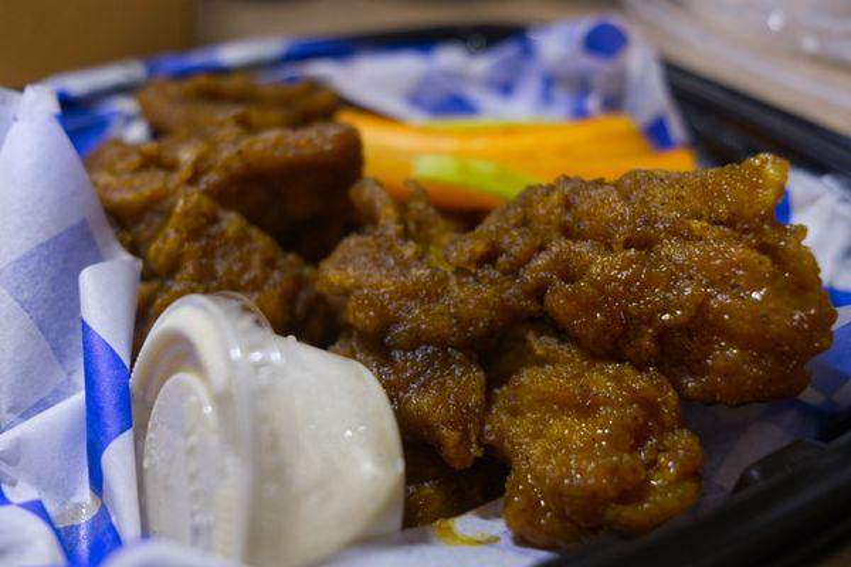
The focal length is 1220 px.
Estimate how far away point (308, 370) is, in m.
0.249
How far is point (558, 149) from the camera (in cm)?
39.7
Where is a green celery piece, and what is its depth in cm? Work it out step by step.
Pixel: (471, 175)
Opposite edges: (414, 165), (538, 182)
Size in the image = sqrt((538 - 414)^2 + (182 - 165)^2) = 125 px
Physical size ≈ 3.6 cm
Depth = focal length * physical size / size in the image = 1220 * 3.6 / 125 = 35.1 cm
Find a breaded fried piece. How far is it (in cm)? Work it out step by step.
Pixel: (670, 274)
Opposite edges: (482, 223), (831, 322)
Size in the image = sqrt((831 - 482)^2 + (322 - 223)^2) = 363 px
Physical size ≈ 7.8 cm
Depth = focal length * physical size / size in the image = 1220 * 7.8 / 363 = 26.2 cm
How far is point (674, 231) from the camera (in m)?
0.266
